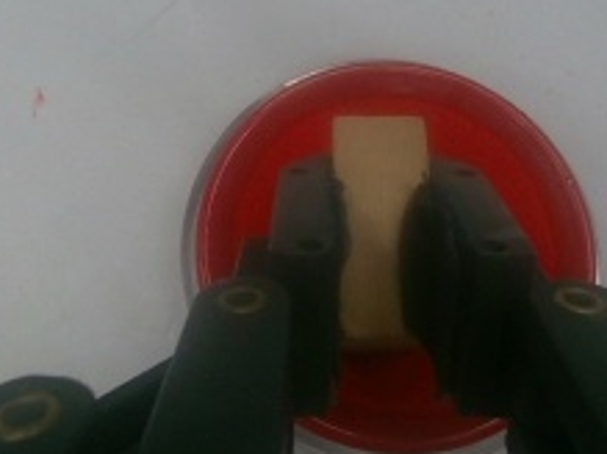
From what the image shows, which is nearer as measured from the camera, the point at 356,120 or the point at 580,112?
the point at 356,120

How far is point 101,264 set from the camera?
0.414 ft

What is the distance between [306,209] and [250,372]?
3.0 cm

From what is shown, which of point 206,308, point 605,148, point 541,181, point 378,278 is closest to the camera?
point 206,308

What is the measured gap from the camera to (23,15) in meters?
0.141

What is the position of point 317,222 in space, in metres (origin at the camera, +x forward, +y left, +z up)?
(0.082, -0.002, 0.001)

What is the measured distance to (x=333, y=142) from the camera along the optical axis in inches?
4.14

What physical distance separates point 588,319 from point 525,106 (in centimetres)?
8.5

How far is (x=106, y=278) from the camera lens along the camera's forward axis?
12.6 centimetres

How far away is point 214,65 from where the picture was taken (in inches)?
5.50

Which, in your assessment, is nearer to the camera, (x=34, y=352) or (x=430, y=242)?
(x=430, y=242)

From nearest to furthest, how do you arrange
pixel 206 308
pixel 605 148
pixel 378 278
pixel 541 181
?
1. pixel 206 308
2. pixel 378 278
3. pixel 541 181
4. pixel 605 148

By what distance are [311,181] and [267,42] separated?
0.062 meters

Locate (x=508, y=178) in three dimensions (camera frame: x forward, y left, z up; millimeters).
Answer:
(118, -41, 10)

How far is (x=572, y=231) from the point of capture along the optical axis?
11.4 centimetres

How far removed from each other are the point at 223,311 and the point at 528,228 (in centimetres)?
7.0

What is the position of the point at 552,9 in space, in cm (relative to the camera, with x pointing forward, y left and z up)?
(14.8, -6.4, 5.5)

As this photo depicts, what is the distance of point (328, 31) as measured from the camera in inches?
5.64

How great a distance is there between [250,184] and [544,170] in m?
0.058

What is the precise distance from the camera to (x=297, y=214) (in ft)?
0.277

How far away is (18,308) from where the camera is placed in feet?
0.405
